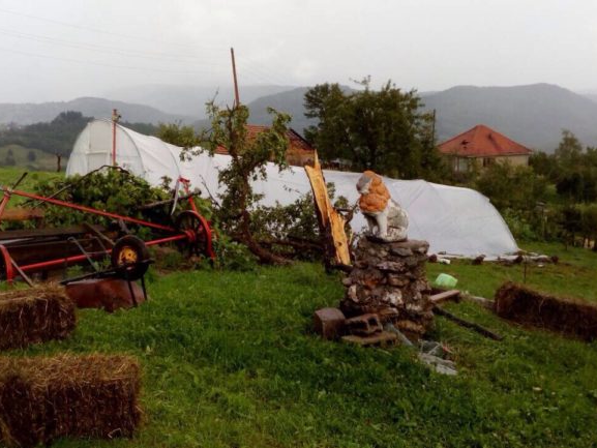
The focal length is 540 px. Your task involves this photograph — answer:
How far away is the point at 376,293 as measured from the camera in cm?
659

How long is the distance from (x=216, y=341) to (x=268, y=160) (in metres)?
5.57

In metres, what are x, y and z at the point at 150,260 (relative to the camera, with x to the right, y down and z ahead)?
(-1.82, 0.45, 6.56)

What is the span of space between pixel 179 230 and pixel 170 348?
500cm

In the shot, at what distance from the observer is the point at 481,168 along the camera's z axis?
32.1 meters

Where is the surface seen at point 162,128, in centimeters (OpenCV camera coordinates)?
(-894, -628, 3515)

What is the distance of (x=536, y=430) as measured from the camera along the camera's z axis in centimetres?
475

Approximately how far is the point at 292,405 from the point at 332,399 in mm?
386

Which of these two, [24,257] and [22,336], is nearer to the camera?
[22,336]

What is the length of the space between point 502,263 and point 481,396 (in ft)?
40.8

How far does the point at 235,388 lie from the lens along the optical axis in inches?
191

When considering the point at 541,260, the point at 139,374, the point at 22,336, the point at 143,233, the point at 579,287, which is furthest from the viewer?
the point at 541,260

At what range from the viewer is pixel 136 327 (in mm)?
5854

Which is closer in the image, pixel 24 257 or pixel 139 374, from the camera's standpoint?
pixel 139 374

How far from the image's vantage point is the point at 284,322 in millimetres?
6437

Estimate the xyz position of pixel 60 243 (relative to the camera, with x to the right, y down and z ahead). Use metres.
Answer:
(-3.74, 0.31, 8.27)

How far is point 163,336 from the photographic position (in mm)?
5679

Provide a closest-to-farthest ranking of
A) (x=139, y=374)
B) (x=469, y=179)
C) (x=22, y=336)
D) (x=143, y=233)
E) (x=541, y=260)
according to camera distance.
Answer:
(x=139, y=374)
(x=22, y=336)
(x=143, y=233)
(x=541, y=260)
(x=469, y=179)

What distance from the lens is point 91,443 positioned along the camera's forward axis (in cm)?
369

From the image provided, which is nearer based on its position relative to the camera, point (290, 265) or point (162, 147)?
point (290, 265)

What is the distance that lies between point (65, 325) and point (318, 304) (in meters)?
3.22

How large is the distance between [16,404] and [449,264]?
43.9ft

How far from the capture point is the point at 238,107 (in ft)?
33.2
